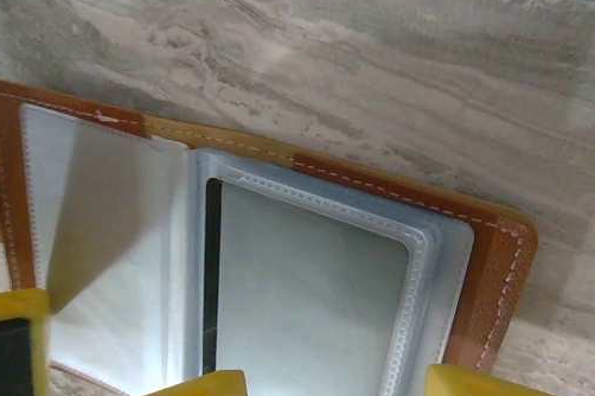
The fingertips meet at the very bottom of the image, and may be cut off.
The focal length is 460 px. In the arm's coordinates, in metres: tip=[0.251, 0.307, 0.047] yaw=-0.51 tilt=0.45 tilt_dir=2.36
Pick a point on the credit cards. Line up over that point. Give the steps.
Credit cards: at (210, 273)
Spot straight below the gripper: (366, 343)
Error right in the image ≈ -0.045 m
Error up in the image ≈ 0.009 m
Image right, in the arm's axes = (cos(yaw), sin(yaw)) = (cos(-0.51), sin(-0.51)) = (0.873, -0.488)
Image up, in the arm's axes = (-sin(yaw), cos(yaw)) = (0.488, 0.873)
Move = error right · image right + error up · image up = -0.045 · (0.873, -0.488) + 0.009 · (0.488, 0.873) = (-0.035, 0.030) m
Target = tip + move = (0.251, 0.307) + (-0.035, 0.030) = (0.216, 0.337) m
Length of the move = √((-0.035)² + 0.030²) = 0.046 m
Lined up before the move (within 0.02 m)? 0.046 ≥ 0.02, so no
